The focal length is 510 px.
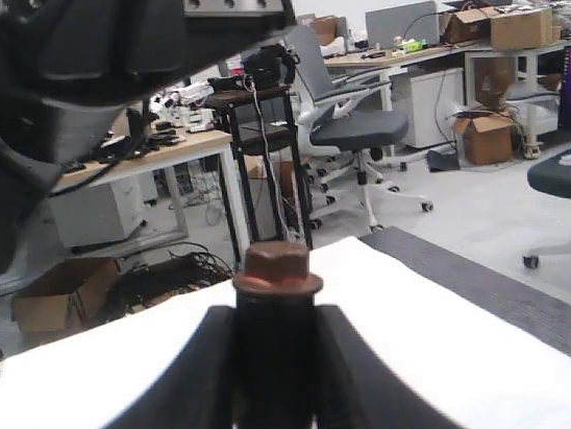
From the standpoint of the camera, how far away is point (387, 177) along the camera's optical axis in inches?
134.41

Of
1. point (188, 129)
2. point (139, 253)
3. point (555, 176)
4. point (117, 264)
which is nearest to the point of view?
point (555, 176)

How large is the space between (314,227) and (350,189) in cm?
45.1

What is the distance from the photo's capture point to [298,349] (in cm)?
10.6

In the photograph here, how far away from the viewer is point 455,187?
3.030 meters

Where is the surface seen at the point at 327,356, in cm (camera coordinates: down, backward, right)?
(2.7, -9.7, 0.8)

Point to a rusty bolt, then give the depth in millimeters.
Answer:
(275,268), 107 millimeters

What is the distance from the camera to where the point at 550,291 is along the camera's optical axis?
6.100 feet

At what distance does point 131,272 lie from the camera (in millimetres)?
2146

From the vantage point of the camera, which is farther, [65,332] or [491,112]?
[491,112]

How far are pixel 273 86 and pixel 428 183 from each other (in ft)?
4.803

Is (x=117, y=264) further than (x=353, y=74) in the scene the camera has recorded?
No

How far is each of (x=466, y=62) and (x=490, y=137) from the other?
24.92 inches

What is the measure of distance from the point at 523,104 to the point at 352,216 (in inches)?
52.35

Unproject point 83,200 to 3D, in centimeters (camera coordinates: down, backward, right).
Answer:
(-8.1, -300.9, -119.7)

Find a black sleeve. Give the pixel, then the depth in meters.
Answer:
(273, 376), 0.104 meters

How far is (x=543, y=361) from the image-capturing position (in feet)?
1.539

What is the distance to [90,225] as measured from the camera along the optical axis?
306.4cm

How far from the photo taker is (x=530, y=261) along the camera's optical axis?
202.6cm
